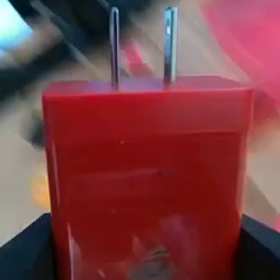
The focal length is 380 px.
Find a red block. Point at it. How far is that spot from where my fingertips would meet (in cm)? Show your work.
Where the fingertips would meet: at (149, 226), depth ≈ 10.9 cm
Red block: at (144, 190), depth ≈ 8.3 cm
Forward = object depth - fingertip depth = 8.3 - 10.9 = -2.6 cm
Right of the fingertips ≈ -0.4 cm
Down from the fingertips ≈ -1.2 cm
Total distance = √(forward² + right² + down²) = √((-2.6)² + (-0.4)² + (-1.2)²) = 2.9 cm
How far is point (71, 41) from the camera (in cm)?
63.3
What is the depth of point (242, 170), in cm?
8.5
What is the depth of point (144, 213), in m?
0.085
